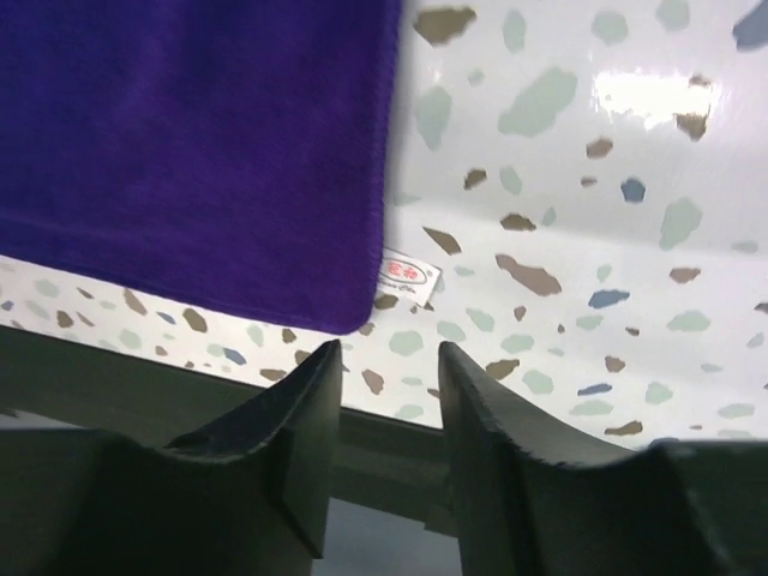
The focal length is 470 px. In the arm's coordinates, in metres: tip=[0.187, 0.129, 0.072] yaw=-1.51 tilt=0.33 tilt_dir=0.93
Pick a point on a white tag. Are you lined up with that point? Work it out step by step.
White tag: pixel (406, 276)
Going straight down, the gripper lands at: (431, 242)
Offset right in the picture ≈ -0.011 m
Offset up in the picture ≈ -0.020 m
Picture right, in the arm's axes = (cos(yaw), sin(yaw)) = (cos(-1.51), sin(-1.51)) = (0.061, -0.998)
Picture up, in the arm's axes = (-sin(yaw), cos(yaw)) = (0.998, 0.061)
Move = offset right * picture right + offset up * picture up = -0.011 * (0.061, -0.998) + (-0.020) * (0.998, 0.061) = (-0.021, 0.010) m
Goal = tip + move = (0.187, 0.129) + (-0.021, 0.010) = (0.166, 0.139) m
Distance to move = sqrt((-0.021)^2 + 0.010^2) = 0.023 m
Lined up (within 0.02 m)? 0.023 >= 0.02, so no
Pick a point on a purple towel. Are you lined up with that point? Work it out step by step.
Purple towel: pixel (193, 144)
Going straight down, the gripper lands at: (431, 242)
Offset right in the picture ≈ -0.103 m
Offset up in the picture ≈ 0.034 m
Picture right, in the arm's axes = (cos(yaw), sin(yaw)) = (cos(-1.51), sin(-1.51)) = (0.061, -0.998)
Picture up, in the arm's axes = (-sin(yaw), cos(yaw)) = (0.998, 0.061)
Move = offset right * picture right + offset up * picture up = -0.103 * (0.061, -0.998) + 0.034 * (0.998, 0.061) = (0.028, 0.105) m
Goal = tip + move = (0.187, 0.129) + (0.028, 0.105) = (0.215, 0.234) m
Distance to move = sqrt(0.028^2 + 0.105^2) = 0.109 m
Lined up (within 0.02 m)? 0.109 >= 0.02, so no
